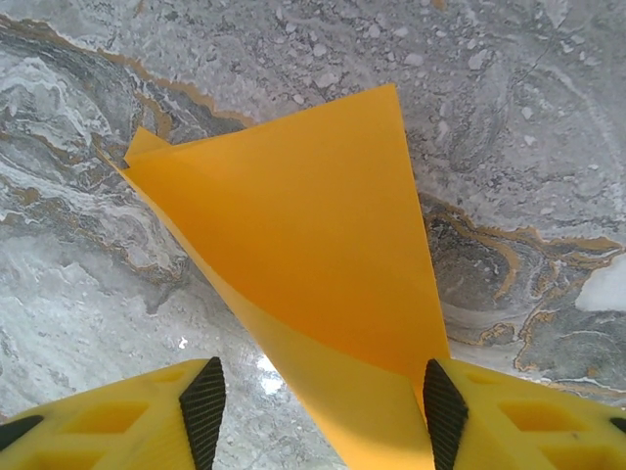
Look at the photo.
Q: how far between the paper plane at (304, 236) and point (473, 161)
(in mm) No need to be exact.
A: 50 millimetres.
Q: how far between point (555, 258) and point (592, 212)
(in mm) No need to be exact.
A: 15 millimetres.
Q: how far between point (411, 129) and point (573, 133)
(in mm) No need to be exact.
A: 41 millimetres.
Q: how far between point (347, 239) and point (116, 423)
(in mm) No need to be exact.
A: 68 millimetres.
